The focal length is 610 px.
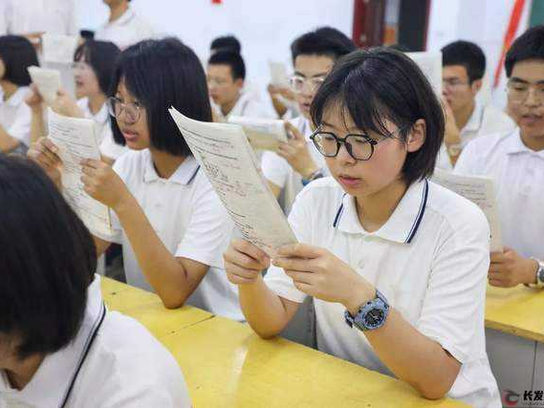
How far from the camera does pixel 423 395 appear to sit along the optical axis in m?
1.14

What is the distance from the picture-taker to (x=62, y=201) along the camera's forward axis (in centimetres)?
71

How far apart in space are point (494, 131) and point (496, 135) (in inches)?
35.5

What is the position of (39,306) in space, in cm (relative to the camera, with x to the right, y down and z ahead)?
(-26, 11, 69)

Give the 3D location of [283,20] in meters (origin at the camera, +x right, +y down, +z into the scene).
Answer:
(0.12, -1.96, 6.55)

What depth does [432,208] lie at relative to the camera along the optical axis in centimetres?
124

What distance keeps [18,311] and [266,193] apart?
1.23 feet

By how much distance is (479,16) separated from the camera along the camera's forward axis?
5112 millimetres

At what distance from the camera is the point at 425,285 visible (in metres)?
1.24

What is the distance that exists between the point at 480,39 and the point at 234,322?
4.42 meters

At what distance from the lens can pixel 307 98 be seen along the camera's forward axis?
8.01ft

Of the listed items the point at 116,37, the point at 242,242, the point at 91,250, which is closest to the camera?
the point at 91,250

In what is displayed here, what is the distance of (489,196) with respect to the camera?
156 centimetres

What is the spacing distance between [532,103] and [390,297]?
1.02 m

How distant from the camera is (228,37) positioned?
5082 mm

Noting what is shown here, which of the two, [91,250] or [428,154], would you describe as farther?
[428,154]

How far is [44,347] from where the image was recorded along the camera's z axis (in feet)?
2.40

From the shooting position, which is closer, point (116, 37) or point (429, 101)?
point (429, 101)

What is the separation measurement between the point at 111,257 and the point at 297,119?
1.07m

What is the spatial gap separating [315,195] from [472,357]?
1.61 ft

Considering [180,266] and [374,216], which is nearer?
[374,216]

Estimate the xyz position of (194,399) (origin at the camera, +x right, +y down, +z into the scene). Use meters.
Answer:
(-0.14, 0.36, 1.13)

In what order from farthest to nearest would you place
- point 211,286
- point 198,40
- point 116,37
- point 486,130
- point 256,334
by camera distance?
1. point 198,40
2. point 116,37
3. point 486,130
4. point 211,286
5. point 256,334
